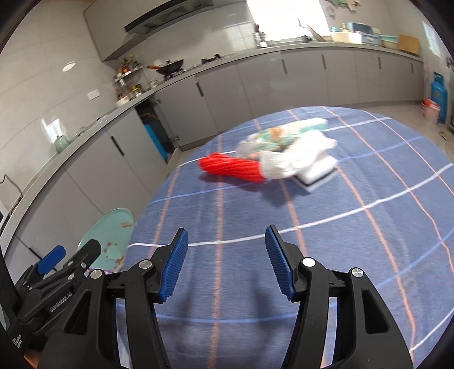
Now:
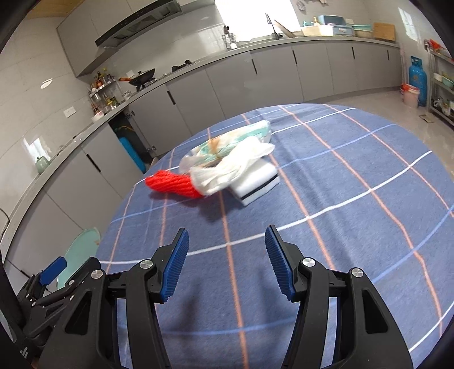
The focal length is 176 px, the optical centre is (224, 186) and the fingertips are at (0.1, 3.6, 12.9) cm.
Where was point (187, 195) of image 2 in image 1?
[250, 179]
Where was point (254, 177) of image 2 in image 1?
[319, 167]
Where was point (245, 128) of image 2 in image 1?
[303, 122]
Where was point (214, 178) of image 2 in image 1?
[289, 162]
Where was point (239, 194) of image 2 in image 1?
[307, 181]
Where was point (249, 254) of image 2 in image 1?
[319, 237]
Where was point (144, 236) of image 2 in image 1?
[197, 218]
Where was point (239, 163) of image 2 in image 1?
[308, 152]
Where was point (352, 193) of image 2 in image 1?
[396, 190]
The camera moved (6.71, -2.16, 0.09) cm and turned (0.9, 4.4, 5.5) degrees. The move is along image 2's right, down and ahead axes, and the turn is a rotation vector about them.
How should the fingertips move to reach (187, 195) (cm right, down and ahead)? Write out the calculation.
Match in image 1: (250, 179)
Lens distortion: small
Corrected for the turn = (250, 179) rotated by (-0.9, -4.4, -5.5) degrees = (236, 180)
Parallax in x = 236 - 187 = 49 px
Pixels from centre = 236 - 224 = 12 px
Depth = (focal length * move right - pixels from centre * move ahead) / parallax = (176 * 6.71 - 12 * 0.09) / 49 = (1180.96 - 1.08) / 49 = 1179.88 / 49 = 24.1 cm
Right of the camera = (x - centre x) * depth / focal length = (187 - 224) * 24.1 / 176 = -5.1 cm
Down from the camera = (y - centre y) * depth / focal length = (195 - 186) * 24.1 / 176 = 1.2 cm
From the fingertips = (right, down, depth) - fingertips = (-5.1, 1.2, 24.1) - (0.1, 3.6, 12.9) = (-5.2, -2.4, 11.2) cm
Would closing now pinch that exact spot? no
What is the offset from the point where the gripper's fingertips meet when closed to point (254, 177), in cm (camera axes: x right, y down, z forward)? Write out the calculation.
Match in image 1: (319, 167)
Lens distortion: too large to triangulate
Depth ~ 20.5 cm
Right of the camera = (x - centre x) * depth / focal length = (254 - 224) * 20.5 / 176 = 3.5 cm
Down from the camera = (y - centre y) * depth / focal length = (177 - 186) * 20.5 / 176 = -1.0 cm
From the fingertips = (right, down, depth) - fingertips = (3.5, -1.0, 20.5) - (0.1, 3.6, 12.9) = (3.4, -4.6, 7.6) cm
Would closing now pinch that exact spot? no
